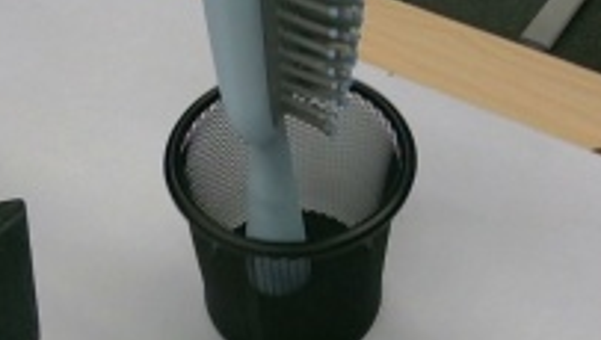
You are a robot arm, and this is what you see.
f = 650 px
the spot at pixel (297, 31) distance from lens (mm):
174
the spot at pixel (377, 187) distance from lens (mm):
264
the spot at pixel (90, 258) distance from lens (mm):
316
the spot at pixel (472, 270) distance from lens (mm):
311
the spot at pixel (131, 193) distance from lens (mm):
342
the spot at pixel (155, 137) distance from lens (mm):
369
